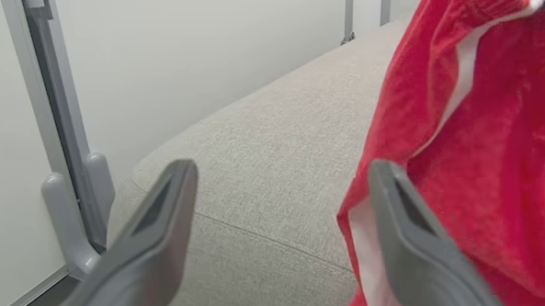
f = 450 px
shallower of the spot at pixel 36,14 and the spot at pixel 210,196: The spot at pixel 210,196.
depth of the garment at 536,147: 17.7 cm.
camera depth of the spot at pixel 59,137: 71.6 cm.
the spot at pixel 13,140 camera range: 64.0 cm.
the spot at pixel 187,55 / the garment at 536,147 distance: 79.7 cm.
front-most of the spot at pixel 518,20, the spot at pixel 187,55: The spot at pixel 518,20.
